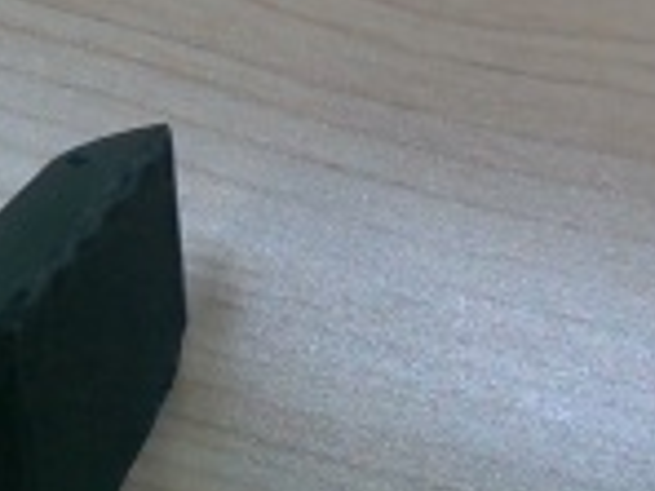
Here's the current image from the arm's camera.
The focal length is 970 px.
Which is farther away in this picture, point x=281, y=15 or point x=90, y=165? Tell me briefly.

The farther one is point x=281, y=15.

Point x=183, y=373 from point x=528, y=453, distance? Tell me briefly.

Straight line: 3.7 cm.

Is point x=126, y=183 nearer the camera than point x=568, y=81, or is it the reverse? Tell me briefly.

Point x=126, y=183, it seems.

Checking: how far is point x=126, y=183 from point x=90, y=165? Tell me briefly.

Best guess: 0.5 cm.

